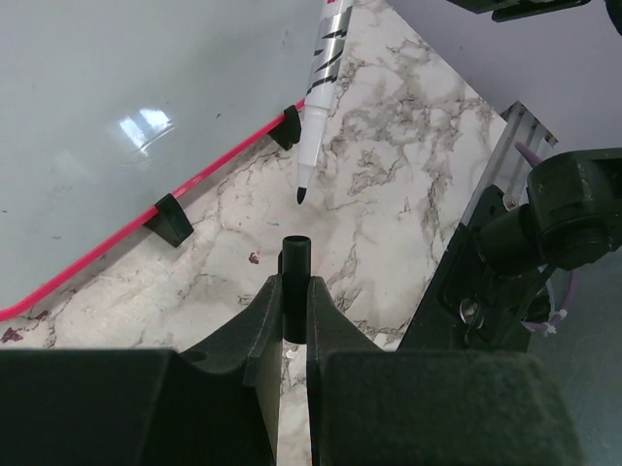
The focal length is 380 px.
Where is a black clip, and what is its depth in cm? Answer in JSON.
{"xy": [169, 223], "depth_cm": 24.1}
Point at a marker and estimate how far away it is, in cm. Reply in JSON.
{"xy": [325, 73], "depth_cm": 12.9}
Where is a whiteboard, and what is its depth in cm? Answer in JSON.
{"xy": [126, 96], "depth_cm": 20.9}
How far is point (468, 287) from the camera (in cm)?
37.6
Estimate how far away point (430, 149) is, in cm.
45.5
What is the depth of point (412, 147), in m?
0.44
